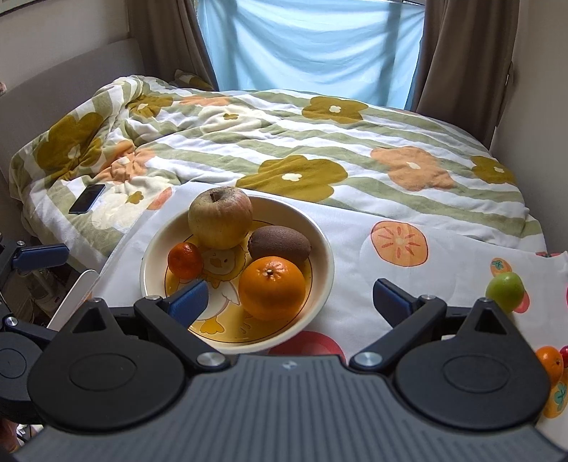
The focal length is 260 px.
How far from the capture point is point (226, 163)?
78.8 centimetres

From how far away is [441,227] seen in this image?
1.957 feet

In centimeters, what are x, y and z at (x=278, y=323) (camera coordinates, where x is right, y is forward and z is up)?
(-0.5, 24.0, -8.7)

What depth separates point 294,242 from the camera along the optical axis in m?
0.273

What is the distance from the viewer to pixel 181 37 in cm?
120.0

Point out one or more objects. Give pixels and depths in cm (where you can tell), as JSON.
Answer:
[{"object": "cream bowl", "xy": [326, 263], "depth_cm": 26.2}, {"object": "small mandarin", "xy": [185, 260], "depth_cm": 25.6}, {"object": "apple", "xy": [220, 218], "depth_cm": 26.1}, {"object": "phone", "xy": [87, 199], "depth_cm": 64.7}, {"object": "red fruit", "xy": [566, 351]}, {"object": "kiwi", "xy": [279, 243], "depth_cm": 26.8}]

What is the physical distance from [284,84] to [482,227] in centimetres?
130.5

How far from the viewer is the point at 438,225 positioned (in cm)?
60.3

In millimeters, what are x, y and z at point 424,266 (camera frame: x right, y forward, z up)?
(174, 298, -45)

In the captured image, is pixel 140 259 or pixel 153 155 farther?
pixel 153 155

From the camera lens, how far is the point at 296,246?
0.888 feet

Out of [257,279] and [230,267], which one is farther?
[230,267]

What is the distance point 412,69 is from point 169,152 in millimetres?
1338

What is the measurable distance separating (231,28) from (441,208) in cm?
145.9

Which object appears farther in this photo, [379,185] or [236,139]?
[236,139]

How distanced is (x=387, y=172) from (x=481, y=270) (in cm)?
51.6

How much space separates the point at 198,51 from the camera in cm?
127.5

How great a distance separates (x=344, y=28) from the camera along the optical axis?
1.113 meters
